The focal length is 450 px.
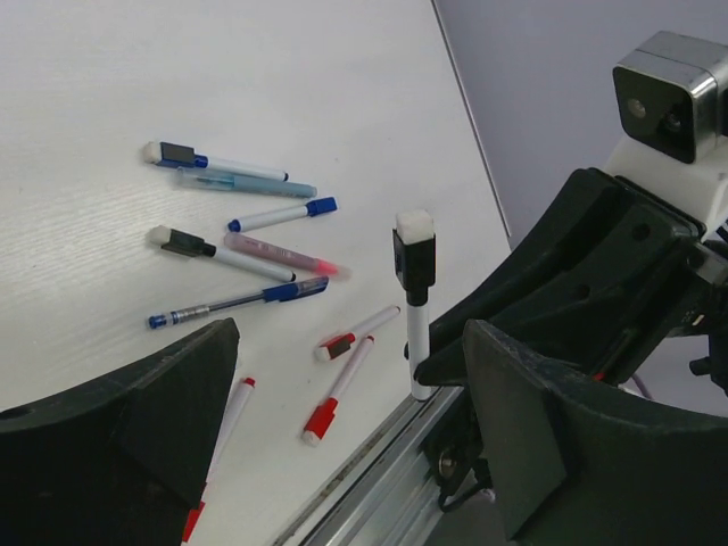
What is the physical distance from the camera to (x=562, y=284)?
0.19m

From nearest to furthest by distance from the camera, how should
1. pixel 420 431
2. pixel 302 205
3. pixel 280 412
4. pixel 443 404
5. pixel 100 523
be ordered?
1. pixel 100 523
2. pixel 280 412
3. pixel 302 205
4. pixel 420 431
5. pixel 443 404

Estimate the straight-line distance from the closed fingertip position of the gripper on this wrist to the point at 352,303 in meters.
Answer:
0.26

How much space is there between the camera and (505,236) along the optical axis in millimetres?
650

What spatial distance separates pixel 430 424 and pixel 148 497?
0.40m

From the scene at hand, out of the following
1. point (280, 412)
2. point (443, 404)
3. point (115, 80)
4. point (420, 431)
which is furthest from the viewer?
point (443, 404)

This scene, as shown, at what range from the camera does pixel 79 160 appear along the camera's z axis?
25.9cm

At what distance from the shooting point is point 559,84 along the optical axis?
591 mm

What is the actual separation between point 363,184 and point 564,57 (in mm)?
355

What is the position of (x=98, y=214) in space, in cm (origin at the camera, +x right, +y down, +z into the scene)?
(-16.0, -3.9, 26.3)

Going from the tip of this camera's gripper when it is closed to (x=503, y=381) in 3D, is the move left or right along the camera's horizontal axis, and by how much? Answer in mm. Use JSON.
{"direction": "right", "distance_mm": 39}

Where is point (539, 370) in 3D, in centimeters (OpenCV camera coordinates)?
(3.8, 2.0, 9.6)

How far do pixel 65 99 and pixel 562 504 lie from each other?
0.31 metres

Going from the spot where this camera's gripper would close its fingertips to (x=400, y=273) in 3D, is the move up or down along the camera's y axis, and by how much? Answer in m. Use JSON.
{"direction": "up", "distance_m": 0.018}

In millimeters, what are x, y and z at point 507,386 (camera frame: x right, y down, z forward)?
(34, 26, 107)

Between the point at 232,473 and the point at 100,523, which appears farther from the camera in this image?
the point at 232,473

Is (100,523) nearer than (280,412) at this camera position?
Yes

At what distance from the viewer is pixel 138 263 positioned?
27.6cm

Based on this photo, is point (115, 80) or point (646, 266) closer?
point (646, 266)

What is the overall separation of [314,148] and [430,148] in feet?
0.62

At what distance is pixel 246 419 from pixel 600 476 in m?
0.28

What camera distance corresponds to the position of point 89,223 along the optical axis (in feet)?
0.85

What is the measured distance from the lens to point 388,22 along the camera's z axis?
50.9 centimetres

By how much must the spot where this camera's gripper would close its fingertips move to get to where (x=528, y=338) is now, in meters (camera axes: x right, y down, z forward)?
(0.076, 0.010, 0.044)

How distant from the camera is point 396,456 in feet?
1.39

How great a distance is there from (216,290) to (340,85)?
0.803 feet

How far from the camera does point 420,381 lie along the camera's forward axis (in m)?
0.20
